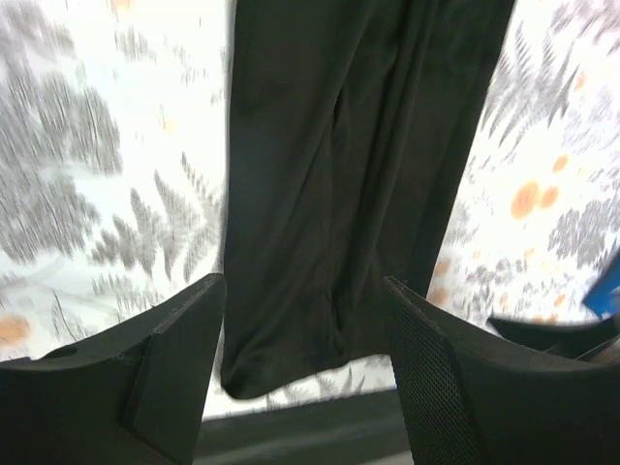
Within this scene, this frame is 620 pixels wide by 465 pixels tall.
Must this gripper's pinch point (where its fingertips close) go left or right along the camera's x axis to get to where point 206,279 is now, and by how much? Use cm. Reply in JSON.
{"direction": "left", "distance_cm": 3.3}

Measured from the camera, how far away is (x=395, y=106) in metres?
0.276

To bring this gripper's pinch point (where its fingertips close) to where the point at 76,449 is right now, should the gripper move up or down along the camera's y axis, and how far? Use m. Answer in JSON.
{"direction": "down", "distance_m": 0.016}

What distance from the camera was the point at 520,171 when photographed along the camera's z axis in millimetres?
377

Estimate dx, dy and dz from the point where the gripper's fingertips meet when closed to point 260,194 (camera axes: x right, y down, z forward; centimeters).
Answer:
(-2.8, -4.7, 11.1)

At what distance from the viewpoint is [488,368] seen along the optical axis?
2.41 inches

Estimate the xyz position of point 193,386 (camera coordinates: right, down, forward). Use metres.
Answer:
(-0.032, 0.044, 0.111)

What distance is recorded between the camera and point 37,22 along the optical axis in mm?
181

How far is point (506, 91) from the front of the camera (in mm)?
326

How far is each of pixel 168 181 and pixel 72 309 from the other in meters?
0.104

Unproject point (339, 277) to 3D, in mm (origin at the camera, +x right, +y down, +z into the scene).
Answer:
(31, 35, 321)

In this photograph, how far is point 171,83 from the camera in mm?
216

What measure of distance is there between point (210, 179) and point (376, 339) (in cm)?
23.1

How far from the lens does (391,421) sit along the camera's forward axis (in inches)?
17.84

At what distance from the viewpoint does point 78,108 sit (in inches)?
7.95

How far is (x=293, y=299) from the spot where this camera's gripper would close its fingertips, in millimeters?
162

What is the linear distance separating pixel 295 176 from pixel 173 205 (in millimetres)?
84

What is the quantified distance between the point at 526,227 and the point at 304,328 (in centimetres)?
27.9

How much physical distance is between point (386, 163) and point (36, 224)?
0.233 m

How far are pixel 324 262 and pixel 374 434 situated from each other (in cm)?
26.9

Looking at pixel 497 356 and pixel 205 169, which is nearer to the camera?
pixel 497 356

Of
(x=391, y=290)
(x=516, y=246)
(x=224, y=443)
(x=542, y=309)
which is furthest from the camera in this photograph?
(x=542, y=309)

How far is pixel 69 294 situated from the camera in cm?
23.8

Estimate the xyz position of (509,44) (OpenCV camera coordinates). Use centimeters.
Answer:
(16.9, -15.7, 30.6)

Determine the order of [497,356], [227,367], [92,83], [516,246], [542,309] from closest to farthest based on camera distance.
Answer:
[497,356]
[92,83]
[227,367]
[516,246]
[542,309]

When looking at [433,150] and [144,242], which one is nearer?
[144,242]
